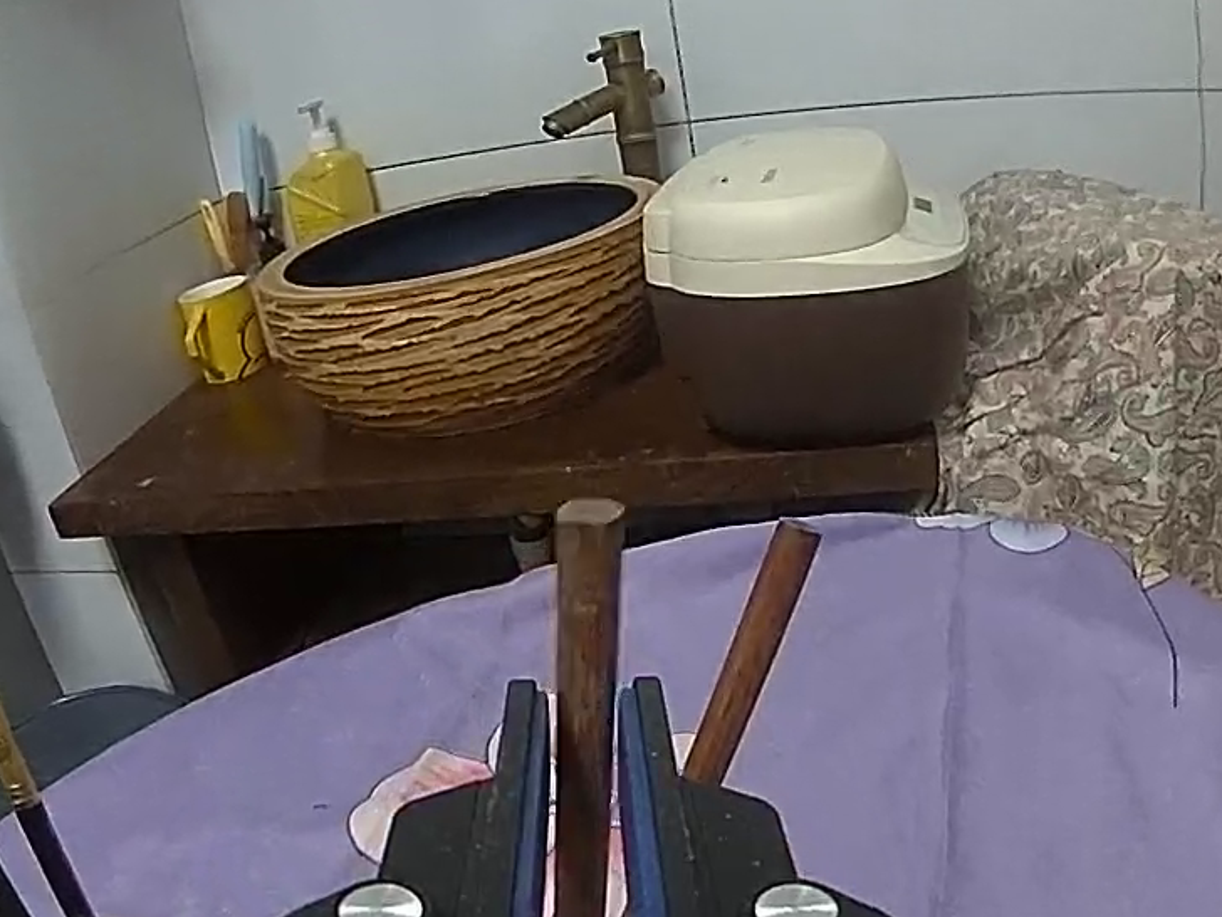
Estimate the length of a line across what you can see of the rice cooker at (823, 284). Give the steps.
Real size ≈ 22.1 cm
Endpoints: (650, 291), (965, 280)
Size in pixels = sqrt((965 - 650)^2 + (291 - 280)^2) = 315 px
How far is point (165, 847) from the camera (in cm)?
45.1
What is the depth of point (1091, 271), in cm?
69.4
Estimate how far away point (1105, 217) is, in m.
0.768
